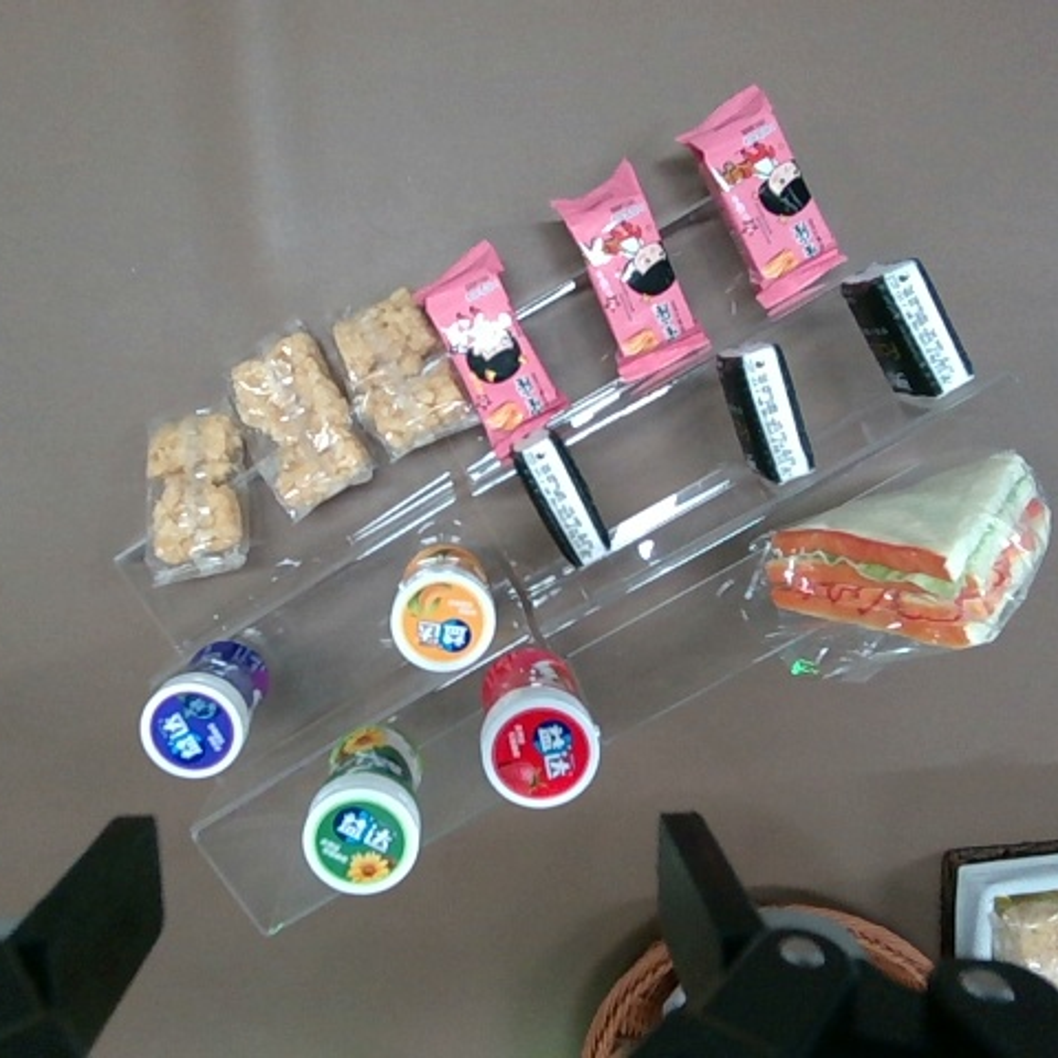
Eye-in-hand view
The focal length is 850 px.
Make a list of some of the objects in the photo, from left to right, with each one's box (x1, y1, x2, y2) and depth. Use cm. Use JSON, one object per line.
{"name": "clear acrylic display stand", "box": [117, 203, 1021, 935], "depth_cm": 61.8}
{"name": "blue-lidded small bottle", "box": [139, 639, 269, 778], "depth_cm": 45.1}
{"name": "pink snack packet", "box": [414, 242, 569, 461], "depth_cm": 52.3}
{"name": "pink snack packet", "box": [551, 159, 712, 381], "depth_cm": 51.1}
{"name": "brown wicker basket", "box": [582, 906, 932, 1058], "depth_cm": 62.0}
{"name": "pink snack packet", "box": [677, 86, 846, 315], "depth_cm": 50.6}
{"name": "wrapped sandwich", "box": [765, 452, 1049, 648], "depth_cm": 35.3}

